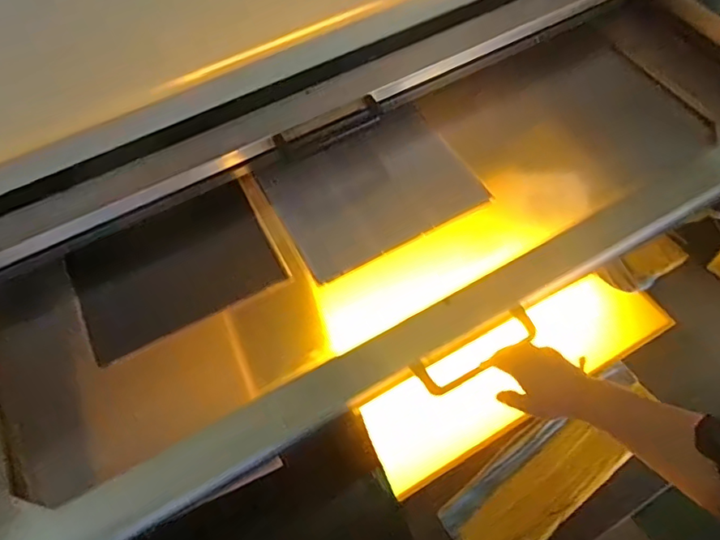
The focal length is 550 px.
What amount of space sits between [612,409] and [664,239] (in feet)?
1.939

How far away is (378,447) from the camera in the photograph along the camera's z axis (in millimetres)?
939

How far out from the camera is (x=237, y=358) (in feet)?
3.092

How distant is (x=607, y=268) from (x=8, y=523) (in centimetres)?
104.3

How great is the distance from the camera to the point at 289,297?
3.076 feet

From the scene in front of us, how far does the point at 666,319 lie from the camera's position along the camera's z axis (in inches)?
39.91

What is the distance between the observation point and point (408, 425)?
0.936 m

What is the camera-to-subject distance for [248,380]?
944 mm

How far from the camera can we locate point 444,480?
2.871 feet

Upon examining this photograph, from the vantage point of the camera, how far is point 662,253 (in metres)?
1.045

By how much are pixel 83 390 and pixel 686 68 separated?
1238 mm

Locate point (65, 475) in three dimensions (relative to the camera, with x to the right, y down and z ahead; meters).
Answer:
(-0.410, 0.288, 0.801)

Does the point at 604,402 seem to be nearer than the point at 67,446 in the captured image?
Yes

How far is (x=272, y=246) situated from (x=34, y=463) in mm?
464

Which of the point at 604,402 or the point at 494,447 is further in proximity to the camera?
the point at 494,447

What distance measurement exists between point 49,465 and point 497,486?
2.163 feet

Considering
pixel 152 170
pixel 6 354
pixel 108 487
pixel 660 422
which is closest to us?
pixel 660 422

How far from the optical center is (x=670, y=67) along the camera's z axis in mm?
1088

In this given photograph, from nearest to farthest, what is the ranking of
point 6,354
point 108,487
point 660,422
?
point 660,422
point 108,487
point 6,354

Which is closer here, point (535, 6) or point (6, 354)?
point (6, 354)

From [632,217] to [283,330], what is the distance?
0.769m

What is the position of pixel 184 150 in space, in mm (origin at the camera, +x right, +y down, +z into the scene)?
(-321, -220, 1039)

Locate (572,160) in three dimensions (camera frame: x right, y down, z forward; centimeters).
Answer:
(47.0, -24.1, 118.0)
